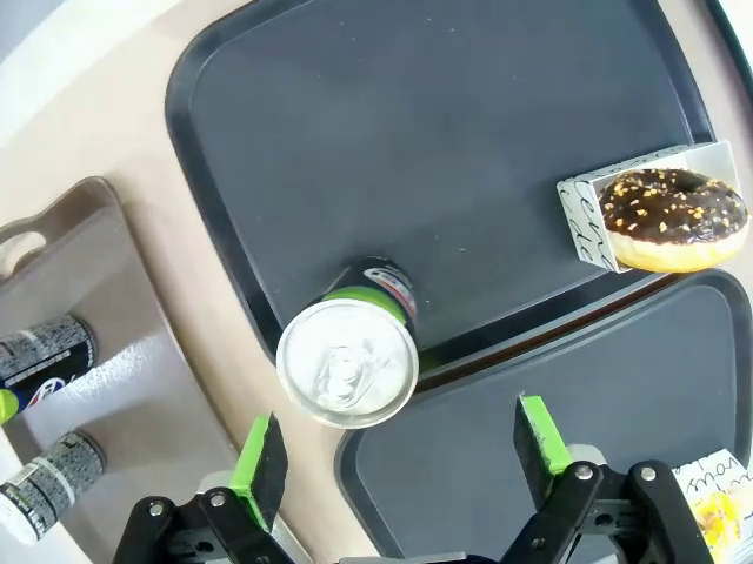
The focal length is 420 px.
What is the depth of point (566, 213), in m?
0.247
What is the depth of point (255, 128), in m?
0.244
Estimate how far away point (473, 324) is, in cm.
26.9
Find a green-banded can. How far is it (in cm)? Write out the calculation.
Position in the image: (346, 351)
Opposite edges: (315, 302), (408, 398)
Size in pixels = √((408 − 315)² + (398 − 302)²) = 134 px
Physical size ≈ 5.0 cm
Distance from the camera = focal length × physical size / size in pixels = 420 × 5.0 / 134 = 15.7 cm
